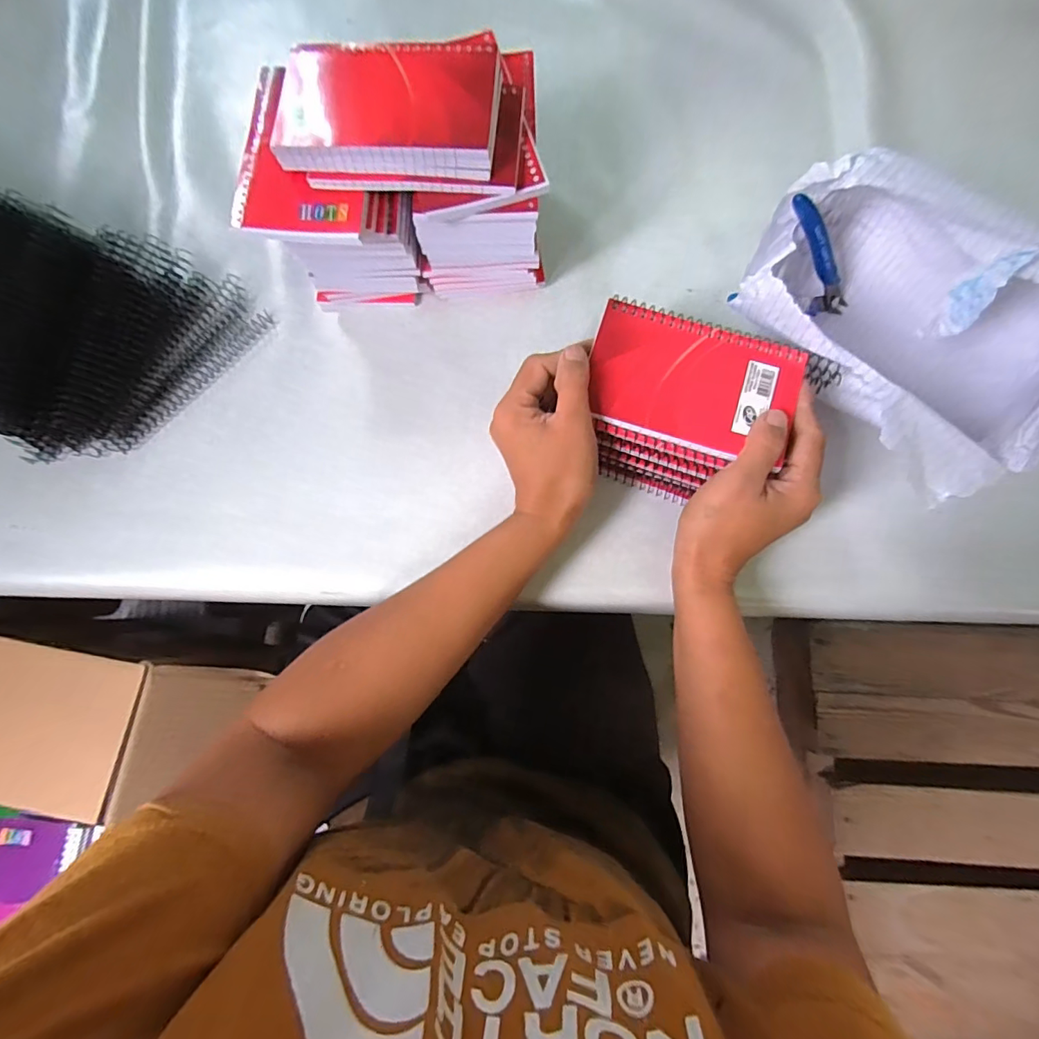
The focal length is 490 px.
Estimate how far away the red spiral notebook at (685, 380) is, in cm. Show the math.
Opposite edges: (591, 356), (794, 414)
Actual span ≈ 13.3 cm
Span in the image = √((794 - 591)² + (414 - 356)²) = 211 px
Depth = focal length × actual span / span in the image = 490 × 13.3 / 211 = 30.9 cm
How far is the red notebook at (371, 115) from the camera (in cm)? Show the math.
Opposite edges: (280, 95), (499, 105)
Actual span ≈ 13.3 cm
Span in the image = √((499 - 280)² + (105 - 95)²) = 219 px
Depth = focal length × actual span / span in the image = 490 × 13.3 / 219 = 29.8 cm
